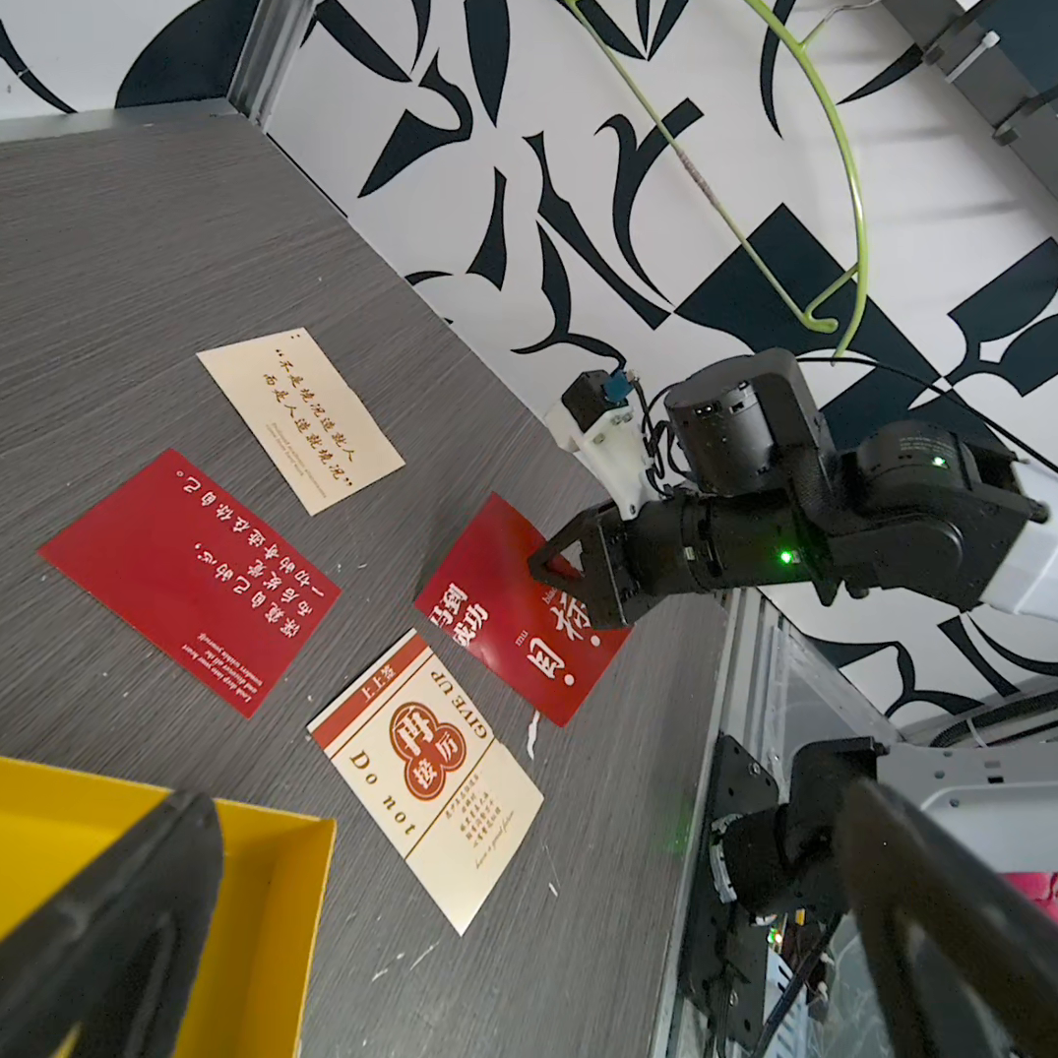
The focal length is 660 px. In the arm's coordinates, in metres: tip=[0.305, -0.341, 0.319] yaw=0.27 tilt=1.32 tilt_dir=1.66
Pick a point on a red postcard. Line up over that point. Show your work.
Red postcard: at (183, 563)
Spot straight below the gripper: (102, 1053)
Error right in the image ~ -0.042 m (as if seen from straight overhead; perspective puts the point's pixel right of the landing spot)
Error up in the image ~ 0.209 m
Image right, in the arm's axes = (cos(yaw), sin(yaw)) = (cos(0.27), sin(0.27)) = (0.964, 0.267)
Image up, in the arm's axes = (-sin(yaw), cos(yaw)) = (-0.267, 0.964)
Move = error right * image right + error up * image up = -0.042 * (0.964, 0.267) + 0.209 * (-0.267, 0.964) = (-0.096, 0.190) m
New position = tip + move = (0.305, -0.341) + (-0.096, 0.190) = (0.209, -0.151) m
Distance to move = sqrt((-0.096)**2 + 0.190**2) = 0.213 m
Lined up already (within 0.02 m)? 0.213 >= 0.02, so no
